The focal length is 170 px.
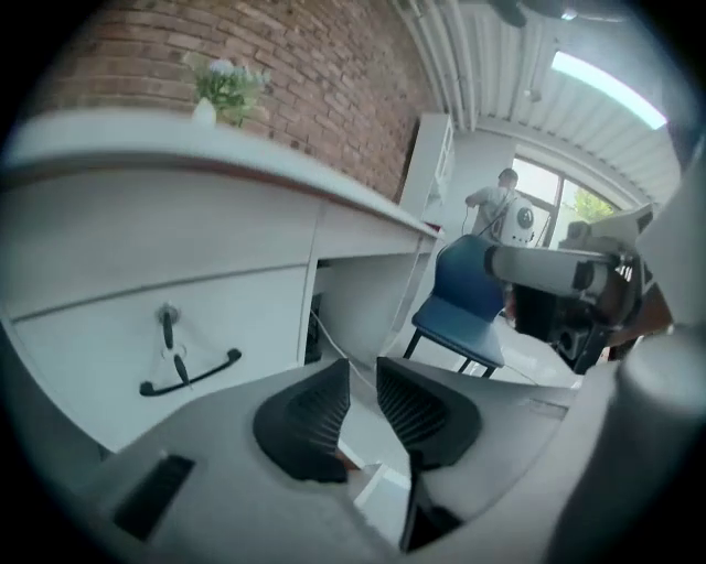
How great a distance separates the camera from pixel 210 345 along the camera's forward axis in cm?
12.9

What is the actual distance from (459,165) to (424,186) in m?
1.458

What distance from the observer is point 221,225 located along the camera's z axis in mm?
103

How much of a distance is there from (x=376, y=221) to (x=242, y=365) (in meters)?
0.309

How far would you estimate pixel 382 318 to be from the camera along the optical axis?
0.788 meters

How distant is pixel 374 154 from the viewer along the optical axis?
98.2 cm

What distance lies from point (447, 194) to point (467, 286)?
6.803ft

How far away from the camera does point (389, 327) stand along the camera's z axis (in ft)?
2.541

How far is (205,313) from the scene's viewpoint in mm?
117

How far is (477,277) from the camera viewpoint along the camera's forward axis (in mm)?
728

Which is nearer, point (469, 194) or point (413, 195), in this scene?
point (413, 195)

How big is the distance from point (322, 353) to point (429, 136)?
1.964 m

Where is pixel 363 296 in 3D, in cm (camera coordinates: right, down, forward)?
(4.0, 7.5, 81.8)

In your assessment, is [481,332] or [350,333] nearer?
[481,332]

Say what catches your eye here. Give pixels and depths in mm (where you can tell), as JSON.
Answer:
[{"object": "dark curved handle", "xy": [209, 372], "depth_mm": 132}, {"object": "key", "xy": [169, 322]}]

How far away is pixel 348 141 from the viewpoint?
77.1 centimetres

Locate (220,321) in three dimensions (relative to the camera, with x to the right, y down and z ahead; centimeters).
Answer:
(-12.9, 3.8, 13.2)

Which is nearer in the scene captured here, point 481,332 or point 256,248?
point 256,248
